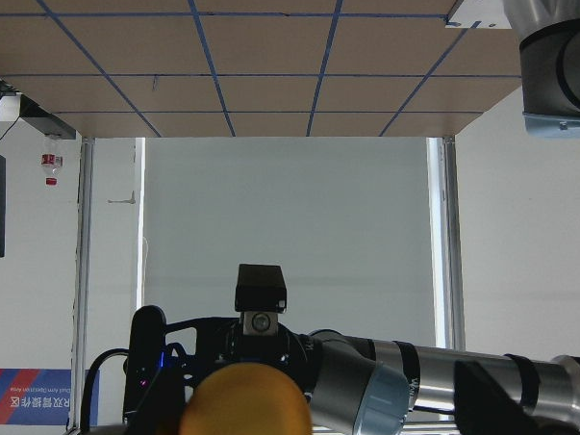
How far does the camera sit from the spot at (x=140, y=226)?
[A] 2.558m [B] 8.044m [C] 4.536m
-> A
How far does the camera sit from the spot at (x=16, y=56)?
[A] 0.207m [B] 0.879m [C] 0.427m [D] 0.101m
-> B
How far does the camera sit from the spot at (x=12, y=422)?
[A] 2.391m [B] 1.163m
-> A
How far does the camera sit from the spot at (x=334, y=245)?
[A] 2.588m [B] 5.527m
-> A
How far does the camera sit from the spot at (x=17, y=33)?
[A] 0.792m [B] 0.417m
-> A
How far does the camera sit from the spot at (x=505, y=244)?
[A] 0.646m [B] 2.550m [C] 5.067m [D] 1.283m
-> B
